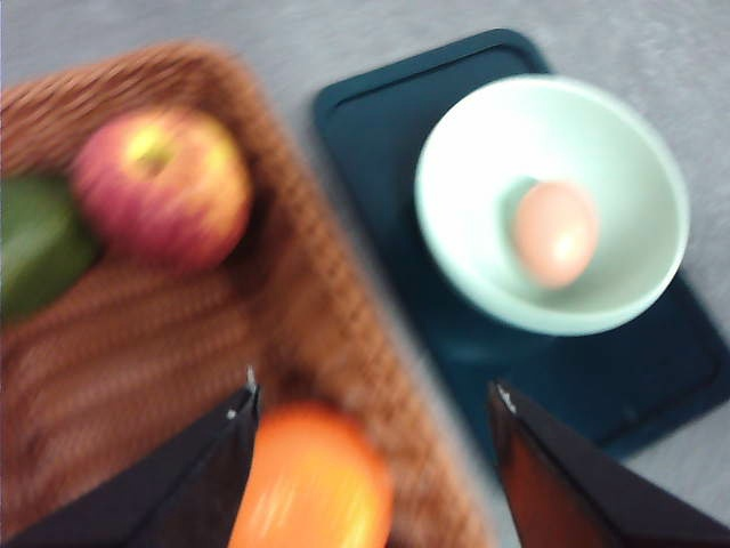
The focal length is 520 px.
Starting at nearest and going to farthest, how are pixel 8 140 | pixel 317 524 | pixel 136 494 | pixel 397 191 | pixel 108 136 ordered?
pixel 136 494 < pixel 317 524 < pixel 108 136 < pixel 8 140 < pixel 397 191

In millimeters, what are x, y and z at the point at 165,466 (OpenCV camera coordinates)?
(-36, 33, 88)

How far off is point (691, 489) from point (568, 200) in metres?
0.174

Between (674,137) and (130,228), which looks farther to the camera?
(674,137)

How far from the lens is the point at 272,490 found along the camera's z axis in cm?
19.6

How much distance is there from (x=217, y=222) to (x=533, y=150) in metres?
0.188

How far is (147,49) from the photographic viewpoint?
0.252m

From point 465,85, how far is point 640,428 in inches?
9.22

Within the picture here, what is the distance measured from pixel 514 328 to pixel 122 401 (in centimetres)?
21.1

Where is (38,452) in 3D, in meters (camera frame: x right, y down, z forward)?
(-0.159, 0.084, 0.242)

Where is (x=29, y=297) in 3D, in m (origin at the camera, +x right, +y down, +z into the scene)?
(-0.159, 0.011, 0.236)

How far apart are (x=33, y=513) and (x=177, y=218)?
5.69 inches

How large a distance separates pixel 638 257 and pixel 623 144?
0.066 meters

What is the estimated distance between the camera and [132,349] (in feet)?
0.860

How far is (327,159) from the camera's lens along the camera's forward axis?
31.6 cm

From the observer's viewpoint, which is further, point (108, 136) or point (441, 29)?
point (441, 29)

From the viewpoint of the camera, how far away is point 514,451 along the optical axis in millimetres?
107

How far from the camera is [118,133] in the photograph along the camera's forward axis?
224 mm

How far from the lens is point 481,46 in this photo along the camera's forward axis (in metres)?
0.350

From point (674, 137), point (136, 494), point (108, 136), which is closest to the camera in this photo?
point (136, 494)

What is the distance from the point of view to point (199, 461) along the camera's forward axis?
90mm

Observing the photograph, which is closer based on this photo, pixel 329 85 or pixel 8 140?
pixel 8 140

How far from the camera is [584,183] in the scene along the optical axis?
0.310 m
